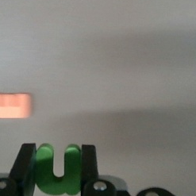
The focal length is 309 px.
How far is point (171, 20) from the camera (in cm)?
25.3
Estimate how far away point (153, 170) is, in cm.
25.4
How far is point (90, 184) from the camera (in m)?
0.119
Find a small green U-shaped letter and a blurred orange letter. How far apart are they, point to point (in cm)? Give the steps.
Small green U-shaped letter: pixel (57, 186), depth: about 14.4 cm
Blurred orange letter: pixel (9, 105), depth: about 25.3 cm
Gap across the image: about 5.1 cm
Depth gap = 25.3 - 14.4 = 10.9 cm
Distance = sqrt(gap across the image^2 + depth gap^2) = sqrt(5.1^2 + 10.9^2) = 12.0 cm
